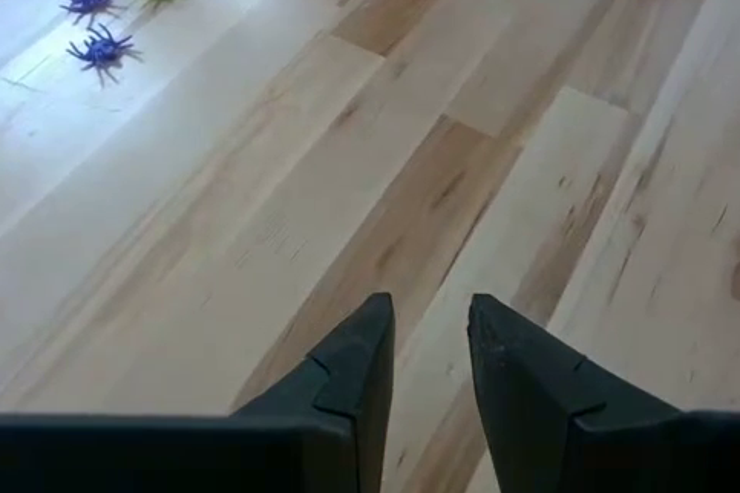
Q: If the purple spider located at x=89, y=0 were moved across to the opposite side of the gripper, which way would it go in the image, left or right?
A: right
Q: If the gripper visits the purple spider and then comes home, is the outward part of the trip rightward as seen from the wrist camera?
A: no
